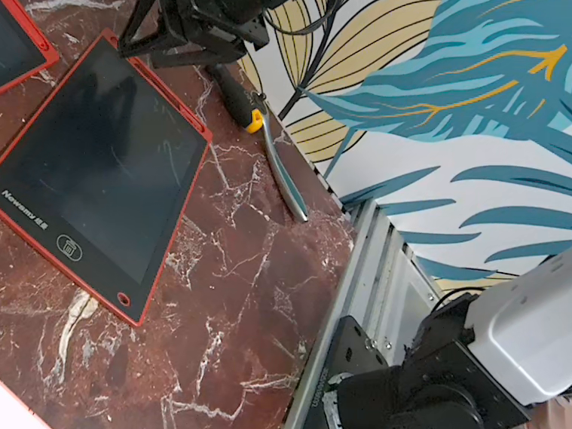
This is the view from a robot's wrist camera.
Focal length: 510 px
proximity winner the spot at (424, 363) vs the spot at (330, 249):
The spot at (424, 363)
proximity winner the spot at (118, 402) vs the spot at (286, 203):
The spot at (118, 402)
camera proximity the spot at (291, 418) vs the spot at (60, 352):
The spot at (60, 352)
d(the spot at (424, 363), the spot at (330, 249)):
21 centimetres
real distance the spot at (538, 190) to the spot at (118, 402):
54 centimetres
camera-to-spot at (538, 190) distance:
68 centimetres
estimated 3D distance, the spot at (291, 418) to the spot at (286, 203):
21 centimetres
